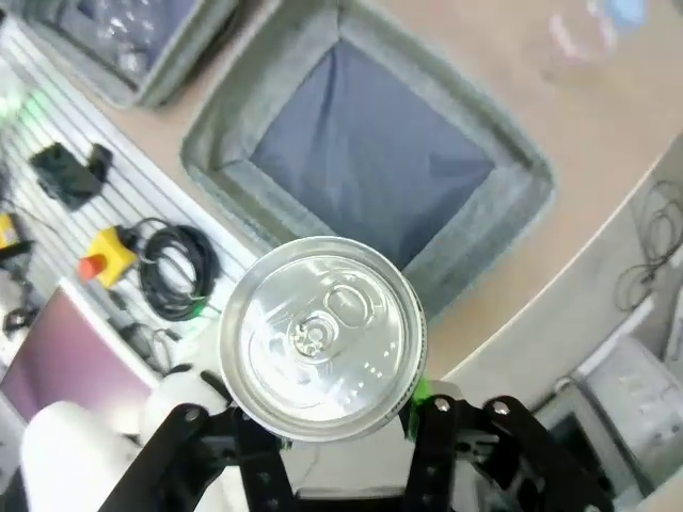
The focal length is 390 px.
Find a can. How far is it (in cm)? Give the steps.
Position in the image: (323, 336)
Endpoints: (219, 339), (425, 339)
Size in pixels = 425 - 219 = 206 px
Actual size ≈ 6.0 cm
Depth = focal length × actual size / size in pixels = 390 × 6.0 / 206 = 11.4 cm
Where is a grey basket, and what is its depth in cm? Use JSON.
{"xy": [58, 21], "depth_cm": 36.0}
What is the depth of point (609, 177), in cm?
34.9
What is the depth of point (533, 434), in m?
0.089
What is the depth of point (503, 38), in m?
0.326
